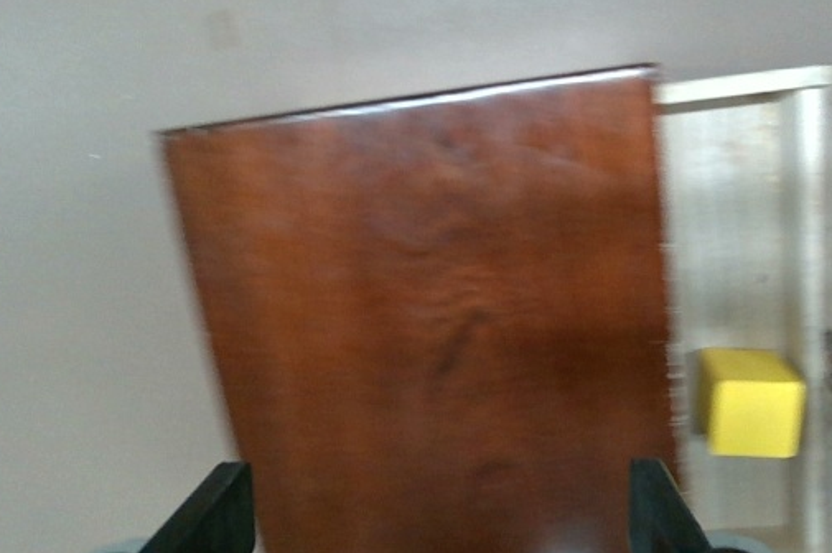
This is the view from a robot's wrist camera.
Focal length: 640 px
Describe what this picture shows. A gripper's dark fingertips point toward a glossy reddish-brown wooden panel on a grey surface, with a yellow block in a pale, metallic-looking recess to the right.
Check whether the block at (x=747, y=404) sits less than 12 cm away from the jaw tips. no
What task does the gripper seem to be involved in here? Possibly handling a yellow block
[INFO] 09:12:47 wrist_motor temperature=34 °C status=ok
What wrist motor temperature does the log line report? 34 °C
